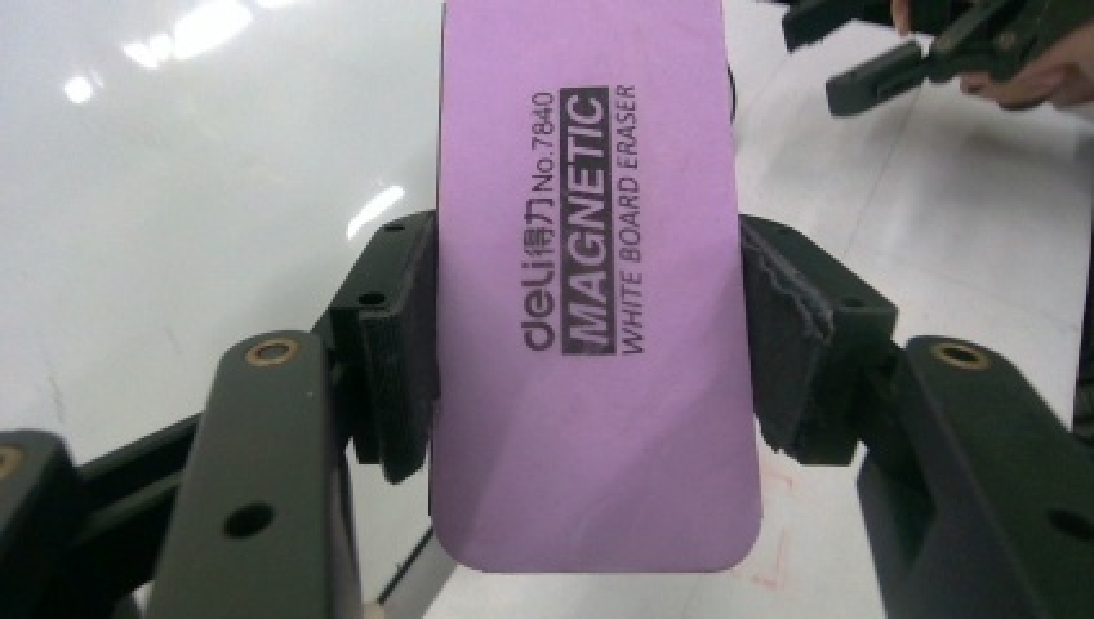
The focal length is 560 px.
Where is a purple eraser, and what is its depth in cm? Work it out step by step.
Position in the image: (597, 481)
Endpoints: (439, 286), (741, 286)
Span in the image = 741 − 439 = 302 px
Physical span ≈ 5.6 cm
Distance from the camera = focal length × physical span / span in the image = 560 × 5.6 / 302 = 10.4 cm
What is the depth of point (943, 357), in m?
0.073
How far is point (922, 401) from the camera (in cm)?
6.8
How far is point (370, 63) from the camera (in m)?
0.450
